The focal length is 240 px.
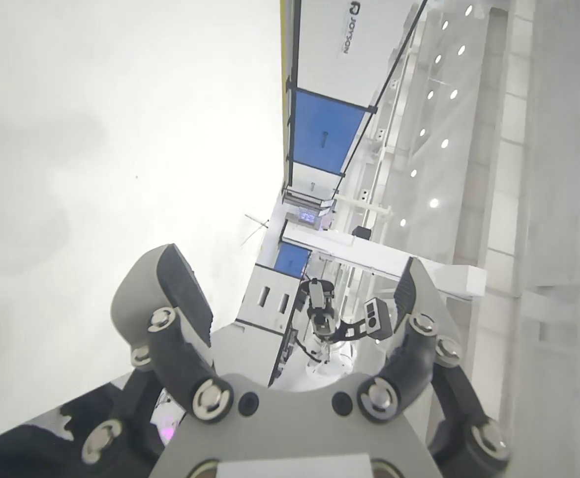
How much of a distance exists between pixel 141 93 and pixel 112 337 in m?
0.221

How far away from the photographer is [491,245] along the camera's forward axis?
3.786 m

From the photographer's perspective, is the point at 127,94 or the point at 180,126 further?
the point at 180,126

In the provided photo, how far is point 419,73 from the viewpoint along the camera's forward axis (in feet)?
18.264

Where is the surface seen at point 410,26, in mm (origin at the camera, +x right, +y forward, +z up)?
(959, 1764, 1692)

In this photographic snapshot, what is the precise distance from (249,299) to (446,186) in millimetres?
5060

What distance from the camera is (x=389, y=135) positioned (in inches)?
223.15

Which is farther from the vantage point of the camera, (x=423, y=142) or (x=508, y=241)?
(x=423, y=142)

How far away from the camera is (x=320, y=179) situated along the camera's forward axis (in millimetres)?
3777

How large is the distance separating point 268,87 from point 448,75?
7.095m

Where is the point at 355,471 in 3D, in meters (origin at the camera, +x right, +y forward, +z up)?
(0.015, 0.048, -0.055)

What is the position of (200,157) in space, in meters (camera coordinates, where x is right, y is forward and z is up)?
(-0.110, 0.281, 0.101)

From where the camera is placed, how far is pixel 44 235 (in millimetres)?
137

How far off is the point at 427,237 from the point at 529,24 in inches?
177.05

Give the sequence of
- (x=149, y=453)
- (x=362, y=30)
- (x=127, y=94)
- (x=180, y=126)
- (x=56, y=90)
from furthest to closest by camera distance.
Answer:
(x=362, y=30)
(x=180, y=126)
(x=127, y=94)
(x=56, y=90)
(x=149, y=453)

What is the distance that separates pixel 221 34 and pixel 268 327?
1.297 metres

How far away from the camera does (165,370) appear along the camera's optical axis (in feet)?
0.221

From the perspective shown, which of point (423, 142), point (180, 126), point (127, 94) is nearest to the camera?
point (127, 94)

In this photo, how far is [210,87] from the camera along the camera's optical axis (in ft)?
0.850

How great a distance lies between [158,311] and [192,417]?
3.6cm

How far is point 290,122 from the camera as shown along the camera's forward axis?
3043 millimetres

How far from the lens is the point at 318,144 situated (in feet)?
10.587

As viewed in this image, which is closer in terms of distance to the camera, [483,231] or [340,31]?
[340,31]
